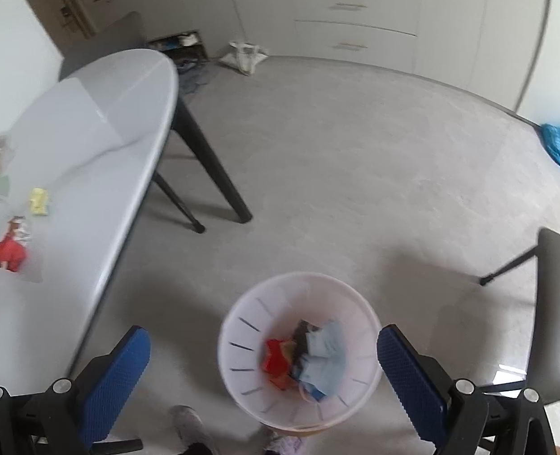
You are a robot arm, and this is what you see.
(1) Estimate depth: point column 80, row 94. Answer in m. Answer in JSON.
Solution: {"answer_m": 0.52}
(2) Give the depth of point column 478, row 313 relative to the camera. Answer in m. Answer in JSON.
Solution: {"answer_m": 0.80}
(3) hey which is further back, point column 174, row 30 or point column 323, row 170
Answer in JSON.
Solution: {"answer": "point column 174, row 30"}
